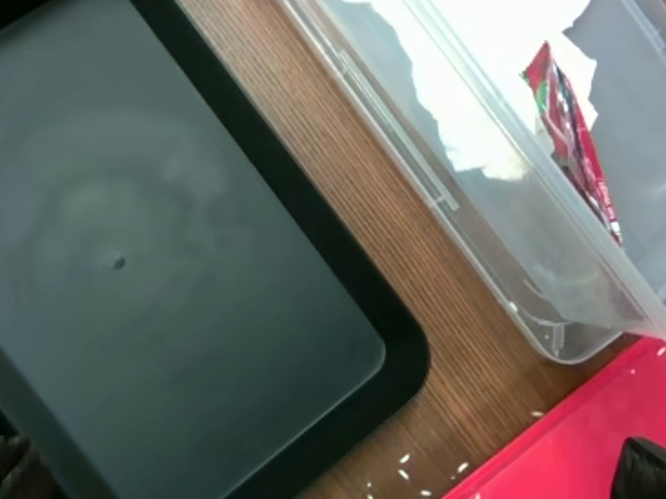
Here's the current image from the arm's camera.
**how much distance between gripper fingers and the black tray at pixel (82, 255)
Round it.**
About 0.23 m.

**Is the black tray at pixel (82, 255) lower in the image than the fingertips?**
No.

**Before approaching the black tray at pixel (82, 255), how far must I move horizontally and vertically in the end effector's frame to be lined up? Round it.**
0.12 m to the left; 0.05 m down.

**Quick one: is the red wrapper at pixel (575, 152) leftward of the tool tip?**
No.

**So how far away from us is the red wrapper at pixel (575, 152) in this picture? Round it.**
About 0.27 m.

